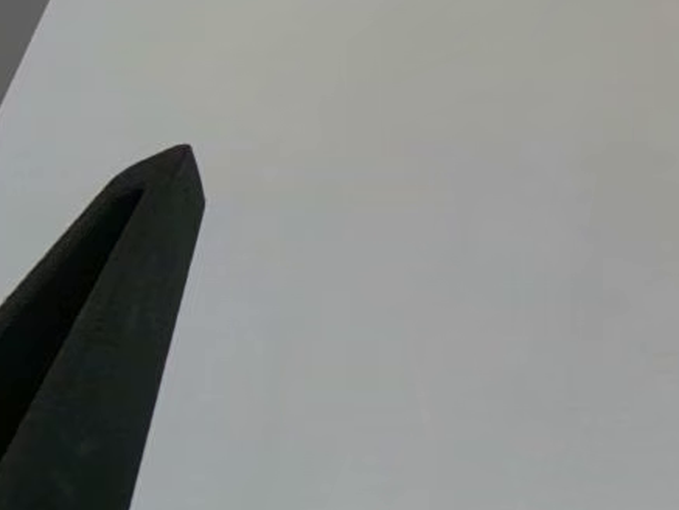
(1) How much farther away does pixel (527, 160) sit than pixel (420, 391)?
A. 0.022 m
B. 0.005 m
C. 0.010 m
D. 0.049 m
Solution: D. 0.049 m
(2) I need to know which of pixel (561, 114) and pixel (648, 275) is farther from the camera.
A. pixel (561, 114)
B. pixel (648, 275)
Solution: A. pixel (561, 114)
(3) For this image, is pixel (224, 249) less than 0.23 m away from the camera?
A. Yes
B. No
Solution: B. No
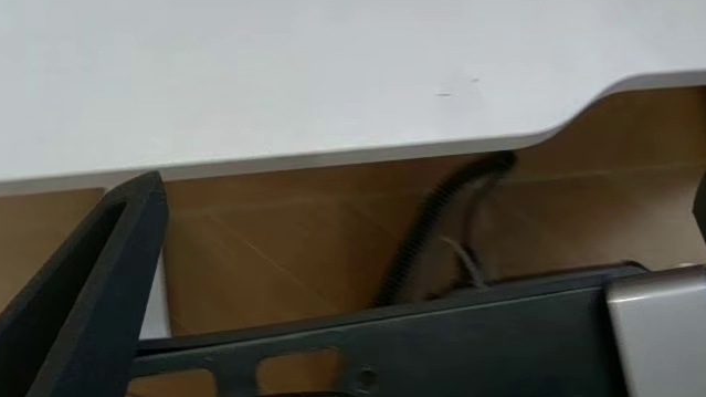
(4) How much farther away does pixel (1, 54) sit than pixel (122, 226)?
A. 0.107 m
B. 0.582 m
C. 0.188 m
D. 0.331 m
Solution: C. 0.188 m
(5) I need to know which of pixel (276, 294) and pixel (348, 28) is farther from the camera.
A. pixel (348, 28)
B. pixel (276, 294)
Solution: B. pixel (276, 294)
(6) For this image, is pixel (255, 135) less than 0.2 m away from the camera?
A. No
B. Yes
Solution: A. No
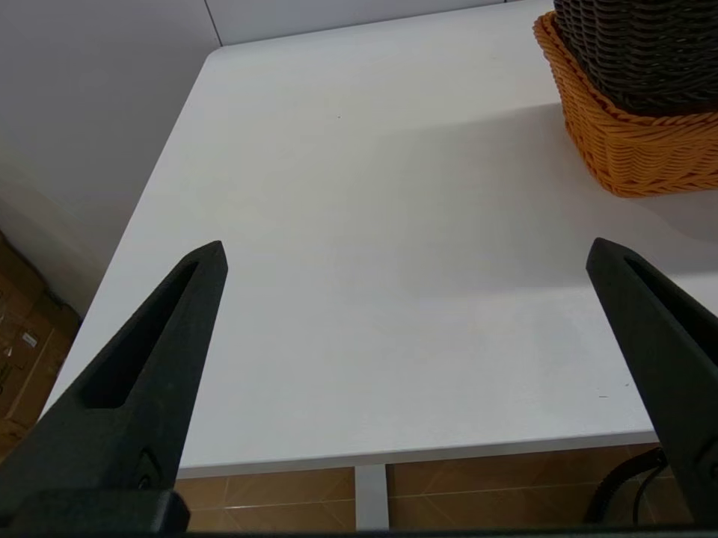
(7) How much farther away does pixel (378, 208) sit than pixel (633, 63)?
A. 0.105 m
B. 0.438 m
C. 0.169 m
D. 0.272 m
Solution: A. 0.105 m
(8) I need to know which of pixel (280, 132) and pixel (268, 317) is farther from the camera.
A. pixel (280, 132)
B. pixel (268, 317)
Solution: A. pixel (280, 132)
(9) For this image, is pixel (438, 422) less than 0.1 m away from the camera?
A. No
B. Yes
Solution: A. No
